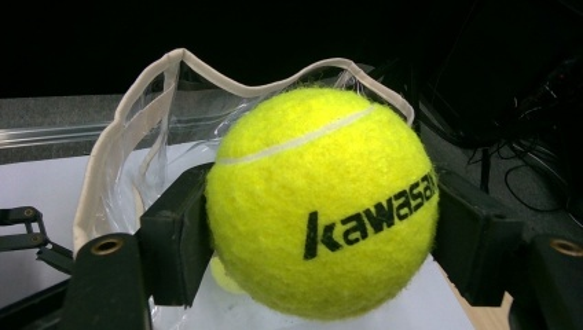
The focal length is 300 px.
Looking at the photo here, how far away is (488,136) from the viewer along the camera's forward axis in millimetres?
1473

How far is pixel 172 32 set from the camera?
101.9 centimetres

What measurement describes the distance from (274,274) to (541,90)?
1.953 m

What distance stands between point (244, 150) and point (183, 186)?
2.3 centimetres

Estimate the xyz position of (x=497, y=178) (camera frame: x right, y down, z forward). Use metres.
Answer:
(1.004, 0.060, 1.438)

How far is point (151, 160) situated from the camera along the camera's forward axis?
1.124 ft

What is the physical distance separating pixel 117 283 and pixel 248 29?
1.183 m

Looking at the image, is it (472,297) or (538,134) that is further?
(538,134)

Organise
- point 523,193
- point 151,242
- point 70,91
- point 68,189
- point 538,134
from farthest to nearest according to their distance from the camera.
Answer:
1. point 538,134
2. point 523,193
3. point 70,91
4. point 68,189
5. point 151,242

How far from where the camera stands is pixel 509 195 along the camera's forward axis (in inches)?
54.13

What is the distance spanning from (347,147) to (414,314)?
0.345 meters

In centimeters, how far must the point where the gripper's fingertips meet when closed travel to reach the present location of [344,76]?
28.2

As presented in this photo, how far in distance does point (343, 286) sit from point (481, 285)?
3.4cm

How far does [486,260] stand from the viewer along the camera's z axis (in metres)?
0.071

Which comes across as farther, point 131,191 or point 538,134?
point 538,134

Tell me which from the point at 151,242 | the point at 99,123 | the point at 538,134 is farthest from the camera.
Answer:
the point at 538,134

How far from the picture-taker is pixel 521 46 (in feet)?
3.785

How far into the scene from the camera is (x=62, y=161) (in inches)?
14.85

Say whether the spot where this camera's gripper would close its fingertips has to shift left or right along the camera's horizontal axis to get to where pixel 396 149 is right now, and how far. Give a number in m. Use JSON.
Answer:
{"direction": "right", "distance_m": 0.017}

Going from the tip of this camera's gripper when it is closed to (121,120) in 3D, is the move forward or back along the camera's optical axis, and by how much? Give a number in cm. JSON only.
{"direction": "forward", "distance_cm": 6.8}

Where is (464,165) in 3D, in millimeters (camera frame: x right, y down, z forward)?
(854, 0, 1459)

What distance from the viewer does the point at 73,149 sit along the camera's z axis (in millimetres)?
1176

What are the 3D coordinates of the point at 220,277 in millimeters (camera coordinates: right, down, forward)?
(-68, 109, 290)

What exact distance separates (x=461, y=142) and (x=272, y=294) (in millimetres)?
1698

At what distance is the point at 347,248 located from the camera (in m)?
0.068

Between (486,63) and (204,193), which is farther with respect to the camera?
(486,63)

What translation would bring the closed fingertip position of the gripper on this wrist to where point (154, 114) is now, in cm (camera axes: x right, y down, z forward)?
(-12.3, -5.1, 13.9)
